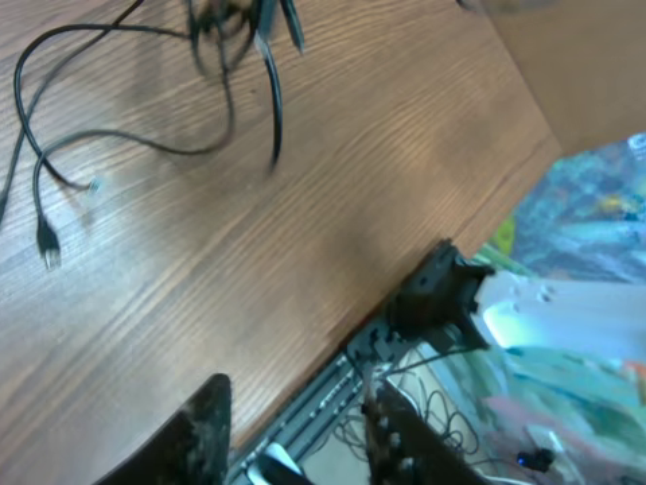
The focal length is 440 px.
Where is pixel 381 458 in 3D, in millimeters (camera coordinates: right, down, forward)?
(11, 40, 80)

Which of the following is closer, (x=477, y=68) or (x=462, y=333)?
(x=462, y=333)

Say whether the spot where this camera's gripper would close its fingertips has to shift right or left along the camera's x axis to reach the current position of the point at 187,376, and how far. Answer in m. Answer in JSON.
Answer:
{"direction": "left", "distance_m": 0.139}

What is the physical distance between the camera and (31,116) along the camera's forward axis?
0.419 meters

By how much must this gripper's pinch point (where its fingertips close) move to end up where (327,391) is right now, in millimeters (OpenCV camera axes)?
(10, 143, 424)

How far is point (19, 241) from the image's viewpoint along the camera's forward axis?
398mm

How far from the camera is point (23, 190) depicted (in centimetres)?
40.6

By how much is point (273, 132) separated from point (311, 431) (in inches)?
14.38

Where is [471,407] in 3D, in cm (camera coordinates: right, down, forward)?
(59.7, 66.4, 177.5)

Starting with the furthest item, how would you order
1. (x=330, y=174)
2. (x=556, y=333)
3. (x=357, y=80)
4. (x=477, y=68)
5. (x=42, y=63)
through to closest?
(x=477, y=68), (x=357, y=80), (x=330, y=174), (x=42, y=63), (x=556, y=333)

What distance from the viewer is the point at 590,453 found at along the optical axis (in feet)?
4.611

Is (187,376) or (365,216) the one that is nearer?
(187,376)

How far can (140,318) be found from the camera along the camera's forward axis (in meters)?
0.442

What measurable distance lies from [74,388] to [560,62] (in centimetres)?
91.6

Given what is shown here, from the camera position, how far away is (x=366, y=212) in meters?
0.613

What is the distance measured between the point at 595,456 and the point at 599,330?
1361mm

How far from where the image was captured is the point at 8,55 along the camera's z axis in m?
0.417

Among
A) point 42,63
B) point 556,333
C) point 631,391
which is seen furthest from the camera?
point 631,391

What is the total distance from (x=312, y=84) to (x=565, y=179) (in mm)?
649

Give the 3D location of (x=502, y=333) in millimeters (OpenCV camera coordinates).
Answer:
(170, 86, 420)

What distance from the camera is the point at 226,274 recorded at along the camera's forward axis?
1.629 ft

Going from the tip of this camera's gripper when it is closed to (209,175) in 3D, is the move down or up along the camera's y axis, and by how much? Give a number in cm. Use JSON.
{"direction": "up", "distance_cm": 11.1}

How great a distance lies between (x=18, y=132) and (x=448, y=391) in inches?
70.12

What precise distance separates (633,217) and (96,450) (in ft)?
3.298

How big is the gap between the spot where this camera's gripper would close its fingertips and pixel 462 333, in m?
0.387

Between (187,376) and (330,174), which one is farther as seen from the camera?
(330,174)

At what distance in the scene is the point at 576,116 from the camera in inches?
33.34
